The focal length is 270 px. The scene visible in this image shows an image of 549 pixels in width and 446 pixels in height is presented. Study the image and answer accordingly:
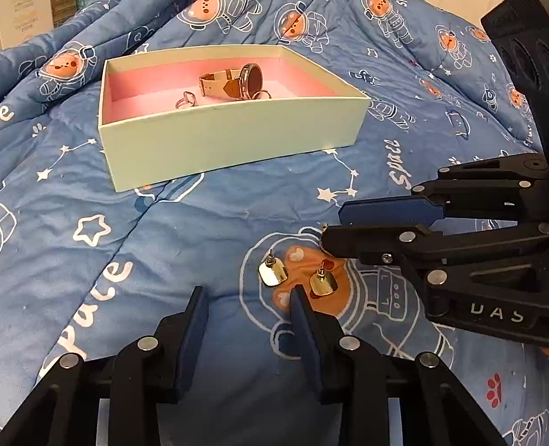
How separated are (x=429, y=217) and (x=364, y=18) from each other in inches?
17.89

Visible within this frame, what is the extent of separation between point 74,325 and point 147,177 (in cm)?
9.8

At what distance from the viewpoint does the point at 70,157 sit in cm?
15.6

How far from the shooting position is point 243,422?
82 mm

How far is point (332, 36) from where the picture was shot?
0.375 m

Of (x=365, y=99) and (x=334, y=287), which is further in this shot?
(x=365, y=99)

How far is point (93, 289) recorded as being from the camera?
4.16 inches

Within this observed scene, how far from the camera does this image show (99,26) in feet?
0.675

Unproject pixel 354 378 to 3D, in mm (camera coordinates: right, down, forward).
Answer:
(23, 42, 63)

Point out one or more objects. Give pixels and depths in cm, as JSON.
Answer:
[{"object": "quilt", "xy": [162, 234], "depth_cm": 13.6}, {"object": "pale green box", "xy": [229, 146], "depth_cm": 16.8}]

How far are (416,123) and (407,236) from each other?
0.866ft

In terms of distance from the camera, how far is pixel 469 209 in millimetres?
119

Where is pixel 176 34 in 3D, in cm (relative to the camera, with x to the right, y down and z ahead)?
(-12.0, -24.5, 27.3)

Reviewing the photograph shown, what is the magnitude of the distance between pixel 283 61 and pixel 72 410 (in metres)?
0.338

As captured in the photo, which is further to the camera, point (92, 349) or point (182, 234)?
point (182, 234)

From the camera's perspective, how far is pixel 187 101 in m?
0.232

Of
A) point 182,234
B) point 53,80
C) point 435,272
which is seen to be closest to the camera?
point 435,272

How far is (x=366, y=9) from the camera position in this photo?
361 mm
